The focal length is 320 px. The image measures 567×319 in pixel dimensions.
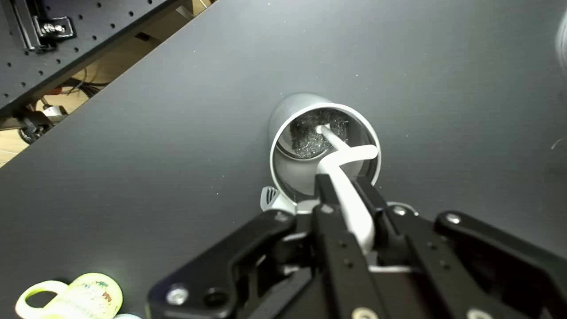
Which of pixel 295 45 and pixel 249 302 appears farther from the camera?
pixel 295 45

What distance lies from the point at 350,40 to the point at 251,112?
17.0 centimetres

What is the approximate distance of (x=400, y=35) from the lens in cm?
44.7

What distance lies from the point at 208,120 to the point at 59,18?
0.754 ft

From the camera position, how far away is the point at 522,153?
0.49 metres

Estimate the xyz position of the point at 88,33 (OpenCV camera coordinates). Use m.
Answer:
(-0.264, -0.171, 0.437)

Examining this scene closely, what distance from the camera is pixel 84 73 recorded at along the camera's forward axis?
1.16 meters

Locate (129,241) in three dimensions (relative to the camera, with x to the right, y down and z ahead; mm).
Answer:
(-242, 125, 505)

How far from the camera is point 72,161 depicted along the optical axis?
47.6 centimetres

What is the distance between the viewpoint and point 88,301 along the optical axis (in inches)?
18.17

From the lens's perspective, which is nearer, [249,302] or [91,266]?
[249,302]

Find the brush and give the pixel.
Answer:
(354,153)

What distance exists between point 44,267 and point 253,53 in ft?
1.52

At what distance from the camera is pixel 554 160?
0.49 metres

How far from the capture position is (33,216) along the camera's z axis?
19.40 inches

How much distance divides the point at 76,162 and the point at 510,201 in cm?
65.7

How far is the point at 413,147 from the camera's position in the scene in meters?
0.48

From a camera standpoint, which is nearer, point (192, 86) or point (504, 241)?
point (504, 241)
